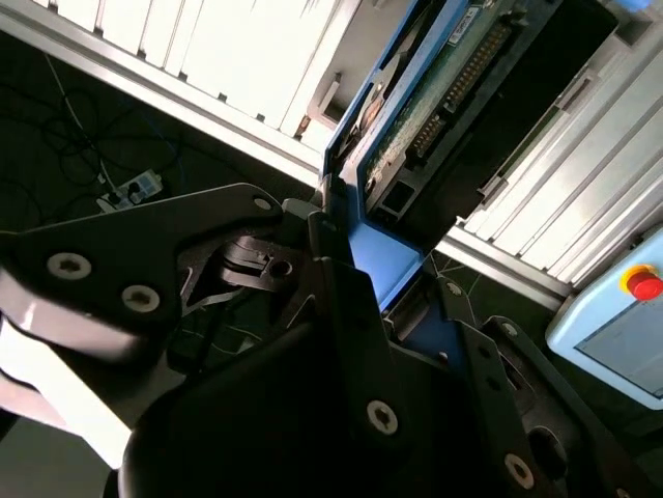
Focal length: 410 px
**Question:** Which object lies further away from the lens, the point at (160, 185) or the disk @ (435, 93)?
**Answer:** The point at (160, 185)

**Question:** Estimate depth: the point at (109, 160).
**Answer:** 51.0 inches

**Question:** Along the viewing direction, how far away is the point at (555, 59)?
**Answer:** 4.0 inches

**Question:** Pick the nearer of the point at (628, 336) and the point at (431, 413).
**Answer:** The point at (431, 413)

